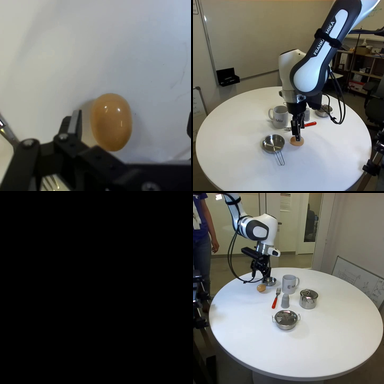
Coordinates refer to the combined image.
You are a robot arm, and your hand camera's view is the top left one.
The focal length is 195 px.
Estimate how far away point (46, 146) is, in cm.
11.4
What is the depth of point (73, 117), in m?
0.141
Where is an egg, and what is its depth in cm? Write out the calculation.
Location: (110, 122)
Opposite edges: (108, 93), (114, 151)
Apparent size = √((114 − 108)² + (151 − 93)²) = 58 px
Actual size ≈ 5.8 cm
Depth = focal length × actual size / apparent size = 195 × 5.8 / 58 = 19.5 cm
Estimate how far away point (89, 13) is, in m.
0.215
